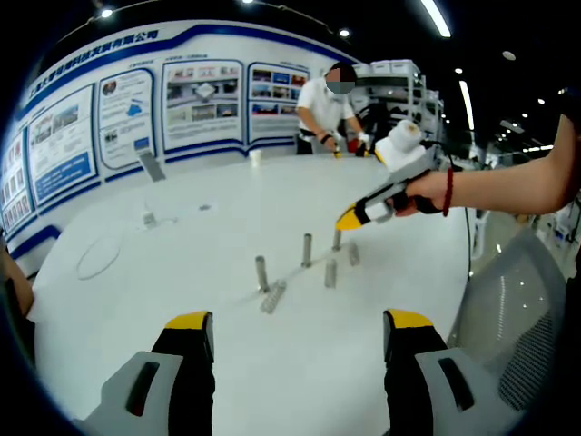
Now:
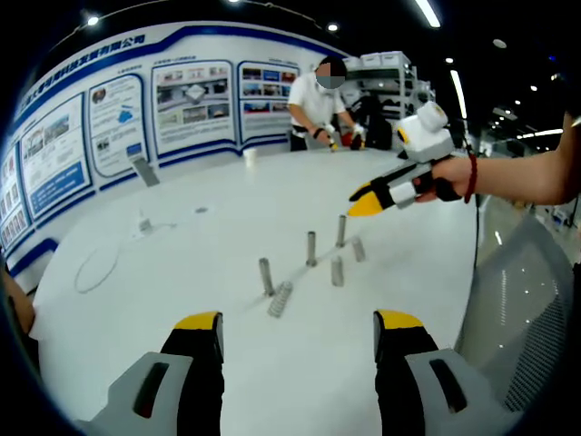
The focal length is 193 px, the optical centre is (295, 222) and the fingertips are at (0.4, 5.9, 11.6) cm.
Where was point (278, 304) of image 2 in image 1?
[272, 300]
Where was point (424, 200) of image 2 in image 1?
[405, 214]
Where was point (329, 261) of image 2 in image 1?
[324, 263]
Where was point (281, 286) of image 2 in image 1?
[276, 284]
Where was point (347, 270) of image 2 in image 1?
[340, 272]
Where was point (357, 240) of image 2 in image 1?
[352, 244]
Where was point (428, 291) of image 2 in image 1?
[419, 297]
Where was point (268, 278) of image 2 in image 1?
[263, 275]
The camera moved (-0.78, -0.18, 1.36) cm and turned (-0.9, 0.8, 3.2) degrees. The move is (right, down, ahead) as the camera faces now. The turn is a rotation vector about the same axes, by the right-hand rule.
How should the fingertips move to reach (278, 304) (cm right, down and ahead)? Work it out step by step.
Same point in image 1: (272, 300)
Lens distortion: small
Corrected for the turn = (272, 300) rotated by (0.9, -0.8, -3.2) degrees = (274, 298)
Disparity in y = 298 − 304 = -6 px, too small to triangulate
Depth ≈ 22.9 cm
Right of the camera ≈ -2.1 cm
Down from the camera ≈ 10.3 cm
Offset = (right, down, depth) − fingertips = (-2.1, 10.3, 22.9) − (0.4, 5.9, 11.6) = (-2.5, 4.4, 11.3) cm
Between the fingers? no
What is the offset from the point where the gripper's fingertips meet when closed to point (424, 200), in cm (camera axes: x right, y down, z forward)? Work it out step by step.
Same point in image 1: (405, 214)
Lens distortion: too large to triangulate
Depth ≈ 24.4 cm
Right of the camera ≈ 19.6 cm
Down from the camera ≈ -3.4 cm
Offset = (right, down, depth) − fingertips = (19.6, -3.4, 24.4) − (0.4, 5.9, 11.6) = (19.2, -9.3, 12.8) cm
Between the fingers? no
